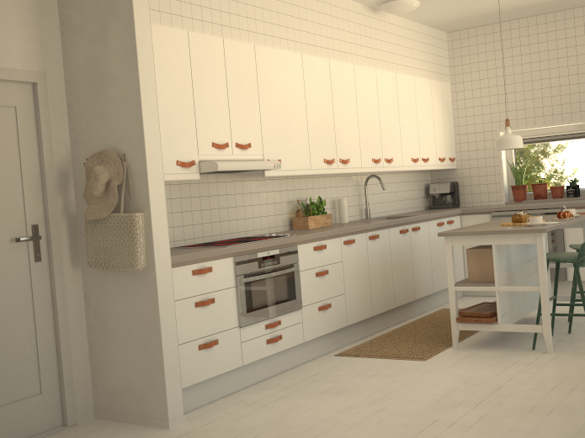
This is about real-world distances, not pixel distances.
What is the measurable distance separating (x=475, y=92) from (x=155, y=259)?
5.12 meters

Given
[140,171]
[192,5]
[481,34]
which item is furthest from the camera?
[481,34]

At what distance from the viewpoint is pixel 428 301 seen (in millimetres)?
7145

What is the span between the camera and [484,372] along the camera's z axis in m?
4.68

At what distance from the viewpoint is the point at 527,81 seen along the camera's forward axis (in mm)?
7777

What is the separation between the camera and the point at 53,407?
432cm

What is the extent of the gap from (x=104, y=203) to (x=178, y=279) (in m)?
0.59

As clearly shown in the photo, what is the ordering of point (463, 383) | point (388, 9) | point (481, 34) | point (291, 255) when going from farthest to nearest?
1. point (481, 34)
2. point (388, 9)
3. point (291, 255)
4. point (463, 383)

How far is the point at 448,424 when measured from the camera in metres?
3.75

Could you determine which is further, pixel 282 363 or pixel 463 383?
pixel 282 363

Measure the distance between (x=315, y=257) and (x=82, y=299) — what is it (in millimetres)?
1729

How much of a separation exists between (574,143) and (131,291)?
17.5 feet

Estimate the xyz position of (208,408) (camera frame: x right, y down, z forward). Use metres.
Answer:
(-0.50, 1.12, 4.49)

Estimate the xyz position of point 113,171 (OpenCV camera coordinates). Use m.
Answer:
(-0.99, -0.26, 4.20)

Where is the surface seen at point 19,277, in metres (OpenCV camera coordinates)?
(-1.49, 0.32, 4.19)

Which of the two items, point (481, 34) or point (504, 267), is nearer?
point (504, 267)

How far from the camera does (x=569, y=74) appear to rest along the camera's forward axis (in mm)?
7519

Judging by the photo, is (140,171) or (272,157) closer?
(140,171)

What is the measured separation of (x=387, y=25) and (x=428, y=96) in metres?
1.02

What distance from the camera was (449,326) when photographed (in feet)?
20.5

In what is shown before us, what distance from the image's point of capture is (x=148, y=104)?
4.14 metres

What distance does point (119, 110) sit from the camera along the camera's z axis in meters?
4.20

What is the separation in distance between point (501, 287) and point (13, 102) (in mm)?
3349
